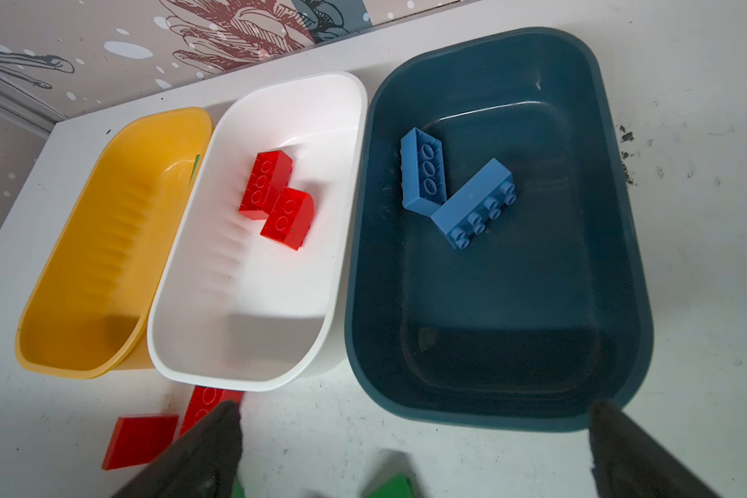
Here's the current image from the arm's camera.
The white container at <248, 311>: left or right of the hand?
left

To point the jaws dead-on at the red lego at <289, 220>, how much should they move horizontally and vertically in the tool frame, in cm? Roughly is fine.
left: 11 centimetres, down: 6 centimetres

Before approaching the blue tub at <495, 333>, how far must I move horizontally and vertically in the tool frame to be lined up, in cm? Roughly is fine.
right: 6 centimetres, down: 9 centimetres

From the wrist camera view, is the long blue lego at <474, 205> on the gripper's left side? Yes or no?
no

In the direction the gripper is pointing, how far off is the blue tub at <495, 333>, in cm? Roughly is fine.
roughly 12 centimetres

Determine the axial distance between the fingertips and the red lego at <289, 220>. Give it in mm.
roughly 220 millimetres

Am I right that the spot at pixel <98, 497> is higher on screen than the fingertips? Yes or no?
no

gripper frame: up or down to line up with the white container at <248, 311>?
down

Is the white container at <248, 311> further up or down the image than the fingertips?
up

